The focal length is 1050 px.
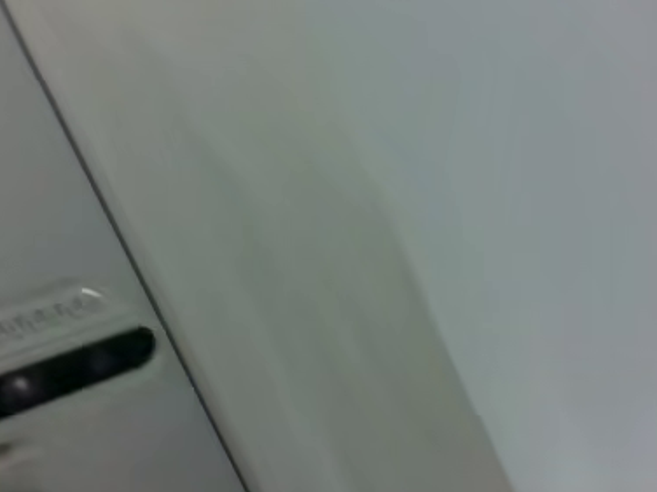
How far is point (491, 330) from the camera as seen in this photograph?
0.703 metres

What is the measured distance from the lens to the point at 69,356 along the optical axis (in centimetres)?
30.1

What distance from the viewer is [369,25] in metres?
0.654

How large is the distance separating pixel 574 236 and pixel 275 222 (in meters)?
0.594

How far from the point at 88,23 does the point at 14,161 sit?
25.2 centimetres

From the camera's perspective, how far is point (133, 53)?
122.9cm

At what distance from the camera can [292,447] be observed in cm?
141.0

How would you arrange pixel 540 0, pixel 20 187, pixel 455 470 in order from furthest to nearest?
1. pixel 20 187
2. pixel 455 470
3. pixel 540 0

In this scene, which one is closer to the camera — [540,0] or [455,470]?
[540,0]

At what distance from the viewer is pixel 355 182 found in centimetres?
100.4

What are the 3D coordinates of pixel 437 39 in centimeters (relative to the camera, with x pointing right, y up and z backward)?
(6.3, 11.9, -61.2)

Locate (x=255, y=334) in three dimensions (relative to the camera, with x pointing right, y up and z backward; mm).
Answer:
(-92, -112, -1335)

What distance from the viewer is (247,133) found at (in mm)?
1120

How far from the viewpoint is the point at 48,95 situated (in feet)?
4.772

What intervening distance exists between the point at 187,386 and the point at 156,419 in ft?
0.225

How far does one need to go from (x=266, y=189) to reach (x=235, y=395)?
435 millimetres

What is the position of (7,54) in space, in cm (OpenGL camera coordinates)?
(-42.8, 25.5, -142.4)

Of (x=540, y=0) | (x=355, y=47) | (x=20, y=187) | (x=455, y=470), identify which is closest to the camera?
(x=540, y=0)

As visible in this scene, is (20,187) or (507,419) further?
(20,187)

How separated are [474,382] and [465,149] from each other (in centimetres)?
18.8

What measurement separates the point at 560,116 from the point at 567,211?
0.210 ft

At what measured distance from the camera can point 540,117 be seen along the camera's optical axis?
573mm

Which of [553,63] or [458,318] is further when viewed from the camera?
[458,318]
